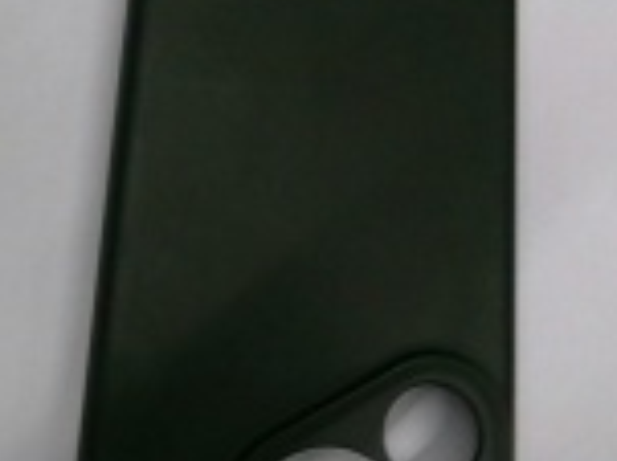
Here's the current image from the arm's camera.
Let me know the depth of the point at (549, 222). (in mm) 185 millimetres
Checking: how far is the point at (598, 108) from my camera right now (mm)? 194 millimetres
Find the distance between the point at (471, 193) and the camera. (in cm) 17.2 centimetres
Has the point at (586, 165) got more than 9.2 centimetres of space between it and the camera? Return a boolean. True
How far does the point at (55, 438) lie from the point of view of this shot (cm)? 15.4 centimetres
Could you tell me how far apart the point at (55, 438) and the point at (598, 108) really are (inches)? 5.1 inches
